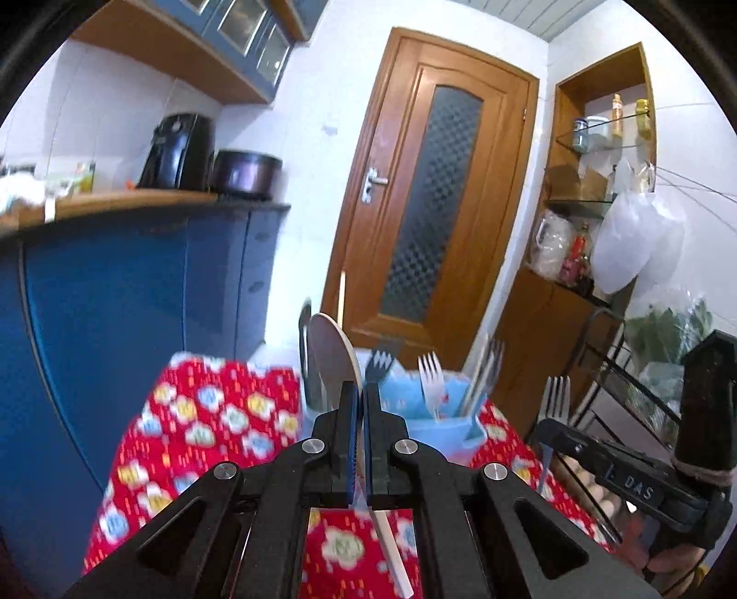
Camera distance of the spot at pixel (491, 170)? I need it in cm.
approximately 121 centimetres

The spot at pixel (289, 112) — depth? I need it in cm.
approximately 114 centimetres

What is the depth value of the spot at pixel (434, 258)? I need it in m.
approximately 1.40 metres

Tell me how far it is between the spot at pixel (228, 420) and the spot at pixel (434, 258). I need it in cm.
approximately 127 centimetres

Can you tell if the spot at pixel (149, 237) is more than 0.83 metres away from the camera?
nope

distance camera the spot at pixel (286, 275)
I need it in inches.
approximately 57 inches

